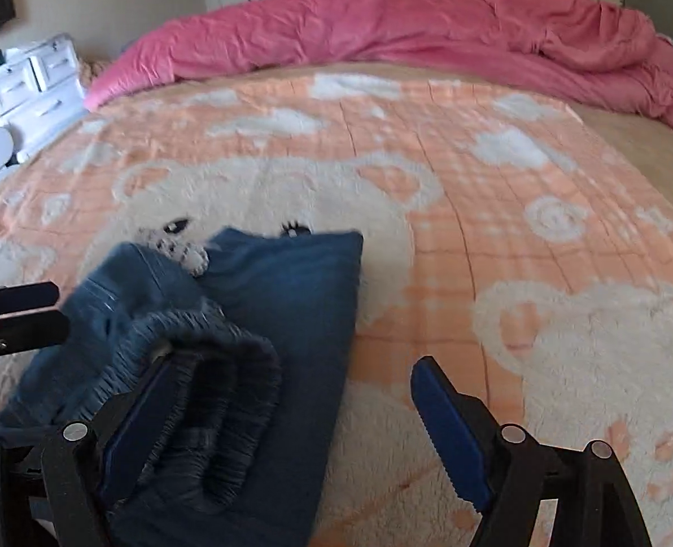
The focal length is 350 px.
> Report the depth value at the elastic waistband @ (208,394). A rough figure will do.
approximately 14 centimetres
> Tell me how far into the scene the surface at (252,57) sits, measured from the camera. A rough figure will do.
approximately 71 centimetres
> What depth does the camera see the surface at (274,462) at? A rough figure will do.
approximately 14 centimetres
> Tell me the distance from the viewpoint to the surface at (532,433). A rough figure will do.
approximately 14 centimetres
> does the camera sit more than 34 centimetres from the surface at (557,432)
nope
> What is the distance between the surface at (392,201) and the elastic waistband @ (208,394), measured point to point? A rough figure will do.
approximately 22 centimetres
